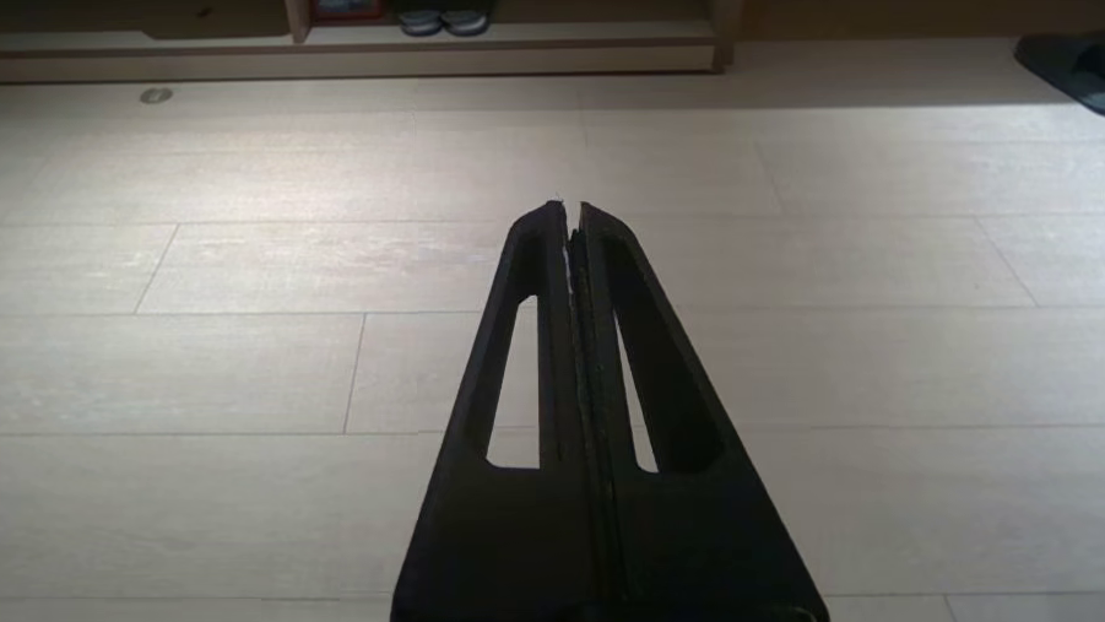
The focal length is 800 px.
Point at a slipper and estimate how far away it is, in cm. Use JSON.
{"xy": [1061, 57], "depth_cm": 150.3}
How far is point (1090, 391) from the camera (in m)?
0.953
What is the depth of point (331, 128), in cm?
142.1
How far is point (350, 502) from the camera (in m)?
0.856
